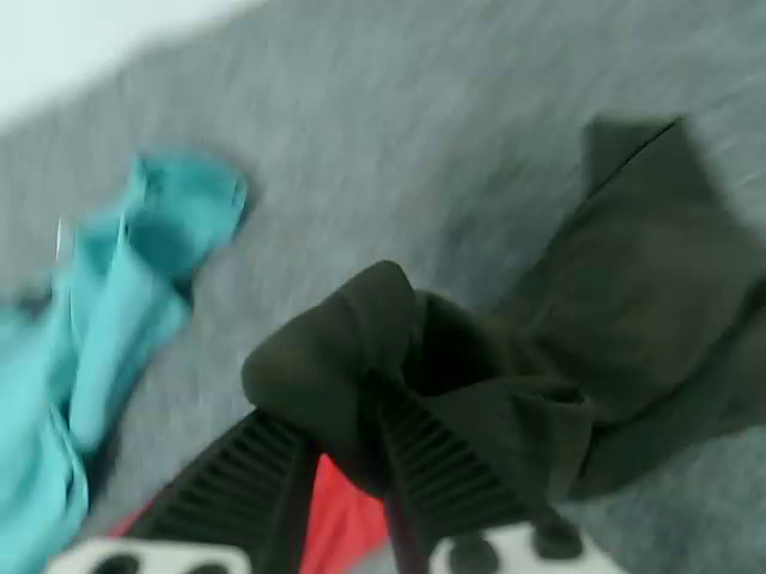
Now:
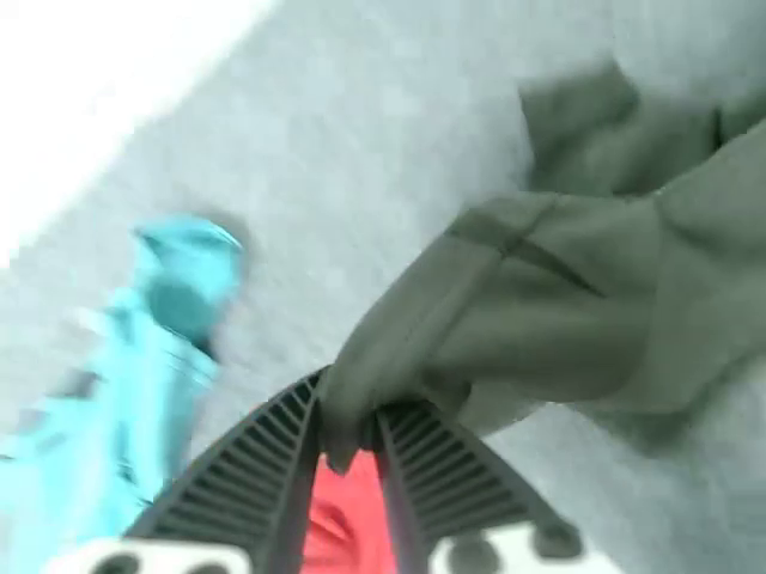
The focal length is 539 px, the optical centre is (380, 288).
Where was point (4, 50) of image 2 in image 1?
out of view
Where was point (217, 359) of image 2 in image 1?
[191, 306]
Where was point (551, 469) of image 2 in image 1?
hidden
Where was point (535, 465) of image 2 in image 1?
hidden
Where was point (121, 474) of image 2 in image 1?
[58, 407]
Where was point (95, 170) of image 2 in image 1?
[96, 62]
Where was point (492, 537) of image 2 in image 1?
on the gripper
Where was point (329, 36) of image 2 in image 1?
out of view
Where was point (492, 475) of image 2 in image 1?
on the gripper
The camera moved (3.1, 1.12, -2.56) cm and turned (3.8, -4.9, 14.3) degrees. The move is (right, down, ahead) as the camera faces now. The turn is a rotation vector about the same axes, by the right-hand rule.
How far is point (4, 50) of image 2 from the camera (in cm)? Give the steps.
In image 1: out of view, so can't triangulate
Depth ≈ 41.9 cm
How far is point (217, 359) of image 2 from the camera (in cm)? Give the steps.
In image 1: (191, 306)
Lens distortion: small
With the camera's turn undone = (191, 306) rotated by (-3.8, 4.9, -14.3) degrees = (254, 380)
Shift in x = 254 - 217 = 37 px
Pixels from centre = 254 - 380 = -126 px
Depth = (focal length * move right - pixels from centre * move ahead) / shift = (539 * 3.1 - (-126) * (-2.56)) / 37 = (1670.9 - 322.56) / 37 = 1348.34 / 37 = 36.4 cm
